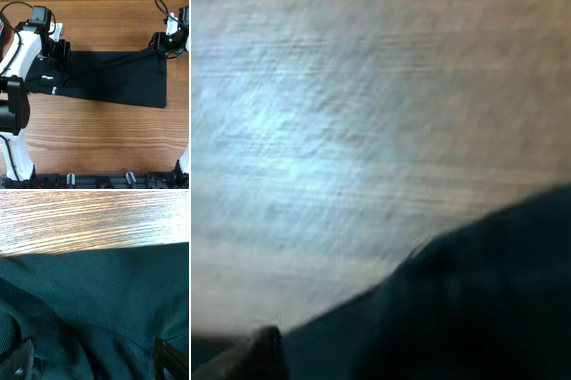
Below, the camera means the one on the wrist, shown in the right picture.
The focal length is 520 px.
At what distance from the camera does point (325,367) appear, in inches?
around 5.7 in
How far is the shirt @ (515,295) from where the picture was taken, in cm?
around 11.9 cm
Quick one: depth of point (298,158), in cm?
around 14.2 cm
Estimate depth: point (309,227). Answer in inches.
around 5.6 in
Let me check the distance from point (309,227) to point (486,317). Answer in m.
around 0.051 m
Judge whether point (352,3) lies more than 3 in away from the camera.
yes
